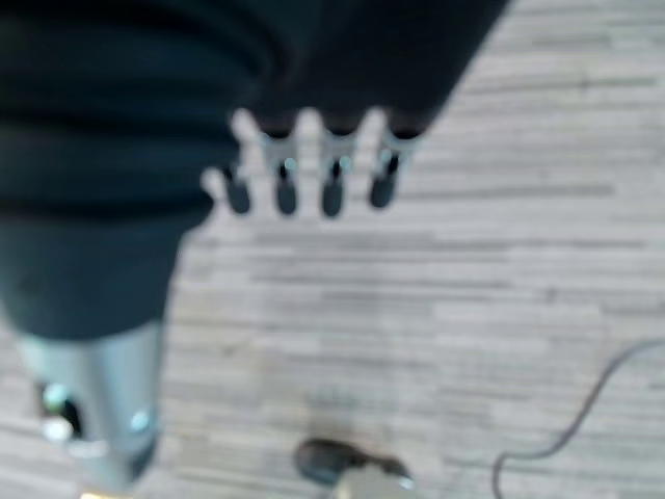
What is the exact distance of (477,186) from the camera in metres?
0.660

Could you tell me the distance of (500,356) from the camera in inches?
21.90

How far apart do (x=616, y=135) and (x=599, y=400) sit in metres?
0.512

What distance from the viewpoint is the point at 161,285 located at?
7.7 centimetres

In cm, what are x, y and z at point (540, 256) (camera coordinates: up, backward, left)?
(1.7, -59.8, -40.7)

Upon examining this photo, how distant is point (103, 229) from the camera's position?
0.061m

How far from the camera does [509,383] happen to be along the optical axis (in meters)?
0.541

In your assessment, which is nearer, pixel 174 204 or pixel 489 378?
pixel 174 204

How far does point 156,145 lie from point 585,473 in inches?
27.30

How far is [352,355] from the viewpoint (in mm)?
594

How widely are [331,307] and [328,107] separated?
552 millimetres

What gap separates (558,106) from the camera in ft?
2.260

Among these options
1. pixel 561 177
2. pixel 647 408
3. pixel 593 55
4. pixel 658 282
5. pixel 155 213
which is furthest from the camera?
pixel 593 55

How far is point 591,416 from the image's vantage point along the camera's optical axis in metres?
0.508

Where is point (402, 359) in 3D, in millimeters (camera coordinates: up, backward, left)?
(-165, -578, -151)

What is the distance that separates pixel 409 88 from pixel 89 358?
0.332 feet

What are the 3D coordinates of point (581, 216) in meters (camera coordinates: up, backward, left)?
(0.090, -0.608, -0.489)

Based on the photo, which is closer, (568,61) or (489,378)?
(489,378)

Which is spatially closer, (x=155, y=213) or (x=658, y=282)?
(x=155, y=213)

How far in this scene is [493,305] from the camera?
584mm

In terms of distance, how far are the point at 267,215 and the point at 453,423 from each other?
52.5 cm

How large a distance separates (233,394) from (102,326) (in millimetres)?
587

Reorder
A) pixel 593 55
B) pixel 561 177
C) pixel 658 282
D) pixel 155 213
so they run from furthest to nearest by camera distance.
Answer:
pixel 593 55
pixel 561 177
pixel 658 282
pixel 155 213
